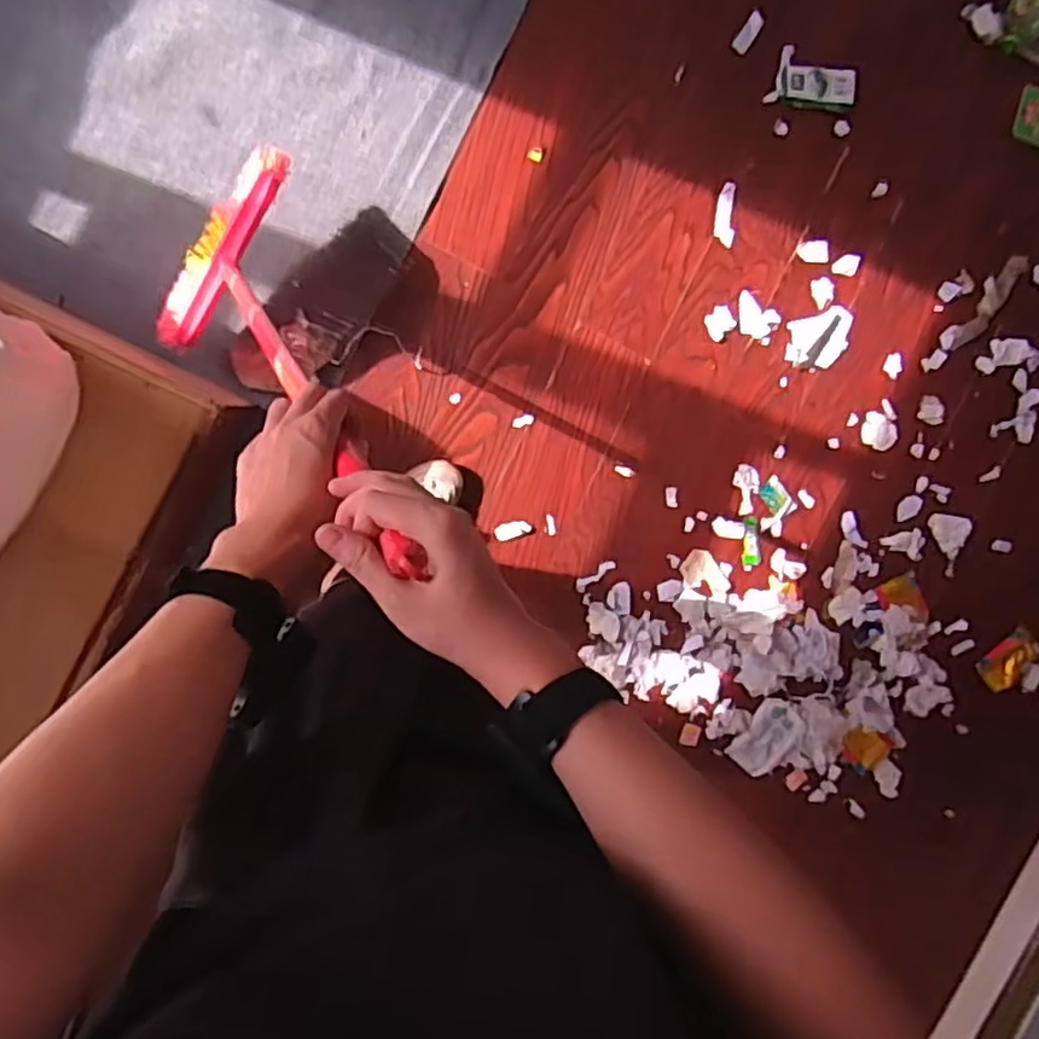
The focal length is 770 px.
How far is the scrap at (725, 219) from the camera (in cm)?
136.0
